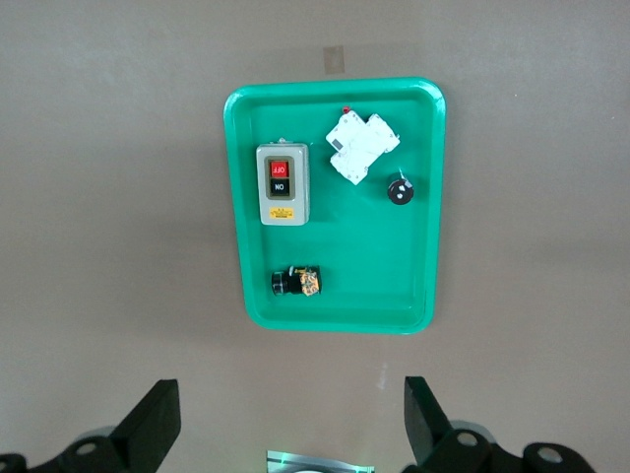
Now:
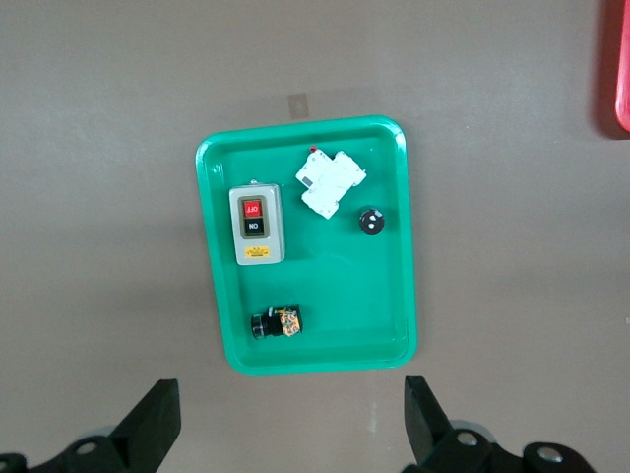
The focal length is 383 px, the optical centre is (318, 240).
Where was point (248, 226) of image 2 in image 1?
[274, 186]
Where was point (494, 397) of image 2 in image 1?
[503, 370]
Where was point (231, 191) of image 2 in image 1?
[259, 149]
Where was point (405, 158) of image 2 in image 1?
[443, 126]
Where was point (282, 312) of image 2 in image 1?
[302, 272]
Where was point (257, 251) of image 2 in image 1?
[281, 212]
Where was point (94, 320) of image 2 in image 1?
[122, 263]
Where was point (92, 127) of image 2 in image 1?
[119, 70]
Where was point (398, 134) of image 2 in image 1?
[438, 99]
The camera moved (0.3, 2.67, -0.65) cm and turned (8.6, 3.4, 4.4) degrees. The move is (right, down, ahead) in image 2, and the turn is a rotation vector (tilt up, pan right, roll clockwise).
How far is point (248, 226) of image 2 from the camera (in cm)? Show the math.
Match in image 1: (274, 186)
Lens distortion: small
Without the rotation = (274, 186) rotated by (-8.6, -3.4, -4.4) degrees = (249, 248)
Shift in y = 248 - 226 = 22 px
Pixels from centre = 248 - 240 = 8 px
Depth = (focal length * move down - pixels from centre * move ahead) / shift = (383 * 2.67 - 8 * (-0.65)) / 22 = (1022.61 - (-5.2)) / 22 = 1027.81 / 22 = 46.7 cm
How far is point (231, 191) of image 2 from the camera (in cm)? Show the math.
Match in image 1: (259, 149)
Lens distortion: small
Without the rotation = (259, 149) rotated by (-8.6, -3.4, -4.4) degrees = (233, 213)
Shift in y = 213 - 191 = 22 px
Pixels from centre = 213 - 240 = -27 px
Depth = (focal length * move down - pixels from centre * move ahead) / shift = (383 * 2.67 - (-27) * (-0.65)) / 22 = (1022.61 - 17.55) / 22 = 1005.06 / 22 = 45.7 cm
